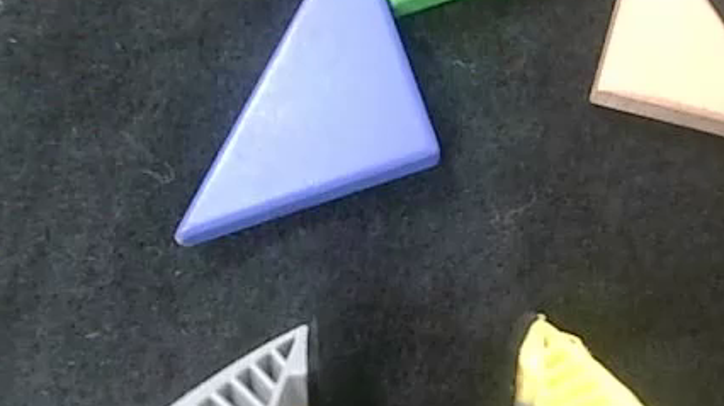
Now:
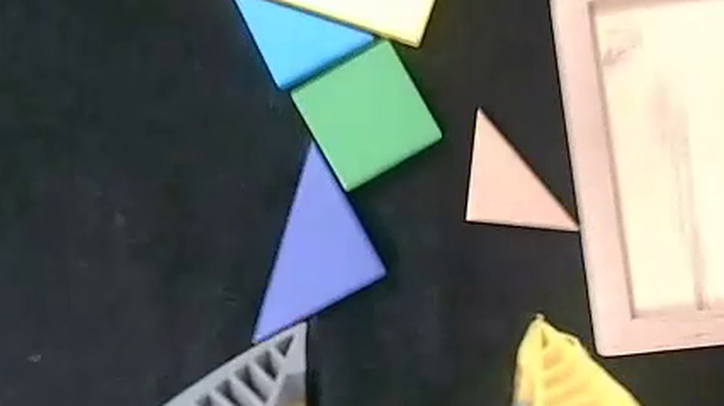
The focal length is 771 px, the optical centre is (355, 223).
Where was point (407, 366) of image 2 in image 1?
[442, 339]
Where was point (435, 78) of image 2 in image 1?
out of view
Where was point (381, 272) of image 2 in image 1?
[432, 155]
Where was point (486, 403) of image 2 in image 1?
out of view
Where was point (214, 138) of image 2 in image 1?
out of view
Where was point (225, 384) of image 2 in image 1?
on the gripper
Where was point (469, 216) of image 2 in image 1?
[599, 94]
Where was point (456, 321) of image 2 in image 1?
[544, 275]
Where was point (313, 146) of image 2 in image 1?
out of view
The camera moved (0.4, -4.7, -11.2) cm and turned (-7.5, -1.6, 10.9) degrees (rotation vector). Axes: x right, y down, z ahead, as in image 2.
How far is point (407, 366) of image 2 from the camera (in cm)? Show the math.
Same point in image 1: (442, 339)
Lens distortion: small
Corrected for the turn = (442, 339) rotated by (7.5, 1.6, -10.9) degrees = (474, 218)
Disparity in y = 218 − 366 = -148 px
Pixels from centre = 218 − 223 = -5 px
Depth = (focal length × move down − pixels from centre × move ahead) ÷ disparity = (771 × (-4.7) − (-5) × (-11.2)) ÷ (-148) = (-3623.7 − 56) ÷ (-148) = -3679.7 ÷ (-148) = 24.9 cm
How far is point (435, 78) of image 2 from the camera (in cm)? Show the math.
Same point in image 1: out of view, so can't triangulate
Estimated depth ≈ 25.0 cm
